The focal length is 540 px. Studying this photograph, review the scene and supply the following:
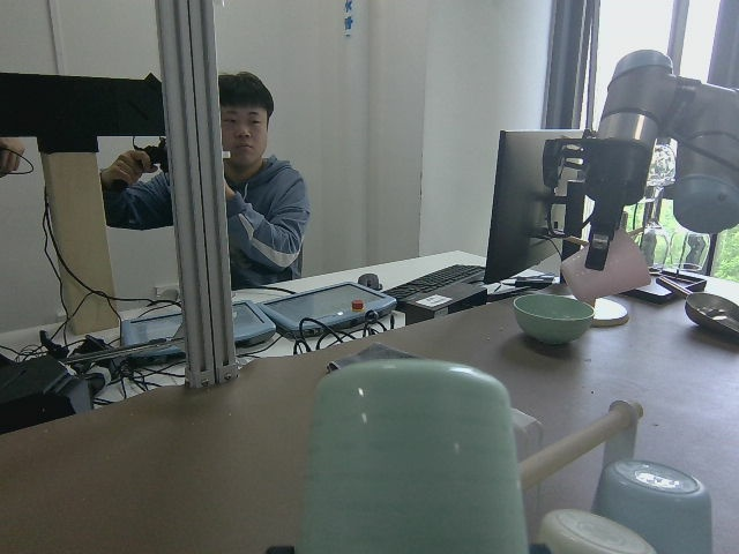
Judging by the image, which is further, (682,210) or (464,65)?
(464,65)

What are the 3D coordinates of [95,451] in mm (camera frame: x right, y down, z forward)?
(-306, 191, 597)

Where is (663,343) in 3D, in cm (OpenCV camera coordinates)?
(50.0, 10.8, 91.5)

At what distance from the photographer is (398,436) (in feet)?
0.42

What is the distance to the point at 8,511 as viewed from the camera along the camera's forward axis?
505 millimetres

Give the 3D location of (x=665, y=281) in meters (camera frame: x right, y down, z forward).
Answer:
(0.617, 0.002, 1.121)

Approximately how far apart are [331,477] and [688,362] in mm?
874

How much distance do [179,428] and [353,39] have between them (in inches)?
91.06

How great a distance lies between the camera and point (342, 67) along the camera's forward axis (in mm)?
2623

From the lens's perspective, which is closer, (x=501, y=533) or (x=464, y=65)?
(x=501, y=533)

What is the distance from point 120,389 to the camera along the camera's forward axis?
94.8 cm

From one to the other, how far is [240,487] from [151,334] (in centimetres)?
67.8

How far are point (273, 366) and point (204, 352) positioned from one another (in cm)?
11.7

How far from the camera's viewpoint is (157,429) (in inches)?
25.23

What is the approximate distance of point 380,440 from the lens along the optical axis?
0.13 m

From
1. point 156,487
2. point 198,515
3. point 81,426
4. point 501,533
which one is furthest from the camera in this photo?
point 81,426

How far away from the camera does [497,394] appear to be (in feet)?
0.47

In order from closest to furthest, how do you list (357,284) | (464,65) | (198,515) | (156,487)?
(198,515), (156,487), (357,284), (464,65)

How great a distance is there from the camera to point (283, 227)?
1499 mm

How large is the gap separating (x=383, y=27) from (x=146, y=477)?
2.35m

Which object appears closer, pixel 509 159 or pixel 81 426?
pixel 81 426

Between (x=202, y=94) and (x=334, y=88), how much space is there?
2.18 meters

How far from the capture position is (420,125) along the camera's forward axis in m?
2.43
